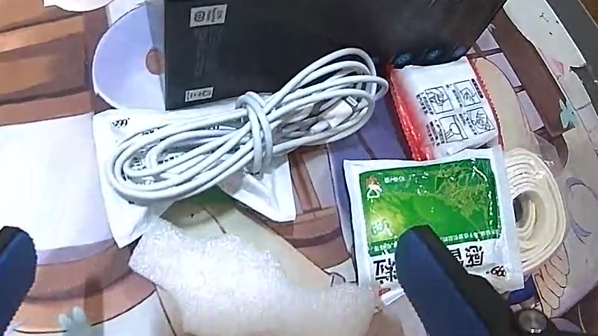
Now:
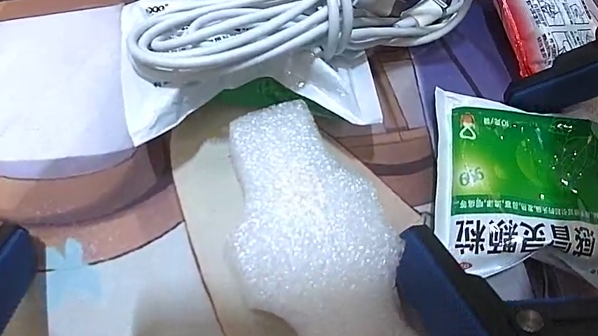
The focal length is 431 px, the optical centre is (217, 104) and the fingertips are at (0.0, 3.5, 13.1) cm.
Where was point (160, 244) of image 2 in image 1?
[141, 308]
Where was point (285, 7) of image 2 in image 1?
[222, 138]
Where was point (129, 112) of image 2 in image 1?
[112, 221]
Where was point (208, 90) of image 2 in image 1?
[168, 202]
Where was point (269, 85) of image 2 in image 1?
[213, 189]
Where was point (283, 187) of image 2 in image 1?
[227, 263]
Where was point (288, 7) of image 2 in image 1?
[224, 140]
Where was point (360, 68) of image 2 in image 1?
[282, 167]
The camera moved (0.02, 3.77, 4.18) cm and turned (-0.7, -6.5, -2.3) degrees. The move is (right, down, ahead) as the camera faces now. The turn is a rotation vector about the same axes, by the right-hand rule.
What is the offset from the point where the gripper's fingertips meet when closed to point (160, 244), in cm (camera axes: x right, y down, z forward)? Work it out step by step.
Same point in image 1: (141, 308)
Lens distortion: too large to triangulate
Depth ≈ 11.3 cm
Right of the camera ≈ -1.6 cm
Down from the camera ≈ 3.8 cm
From the fingertips = (right, down, depth) - fingertips = (-1.6, 3.8, 11.3) - (0.0, 3.5, 13.1) = (-1.6, 0.3, -1.8) cm
Is that point where the fingertips would close? yes
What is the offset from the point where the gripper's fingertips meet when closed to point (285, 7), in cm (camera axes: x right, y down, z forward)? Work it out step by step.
Same point in image 1: (222, 138)
Lens distortion: small
With the camera's turn undone = (222, 138) rotated by (0.7, 6.5, 2.3) degrees = (270, 134)
Shift in y = 134 - 7 = 127 px
Pixels from centre = 134 - 104 = 30 px
Depth = (focal length · move down - pixels from centre · move ahead) / shift = (431 · 3.77 - 30 · 4.18) / 127 = (1624.87 - 125.4) / 127 = 1499.47 / 127 = 11.8 cm
Right of the camera = (x - centre x) · depth / focal length = (285 - 217) · 11.8 / 431 = 1.9 cm
Down from the camera = (y - centre y) · depth / focal length = (7 - 104) · 11.8 / 431 = -2.7 cm
From the fingertips = (right, down, depth) - fingertips = (1.9, -2.7, 11.8) - (0.0, 3.5, 13.1) = (1.9, -6.2, -1.3) cm
Is that point where the fingertips would close? no
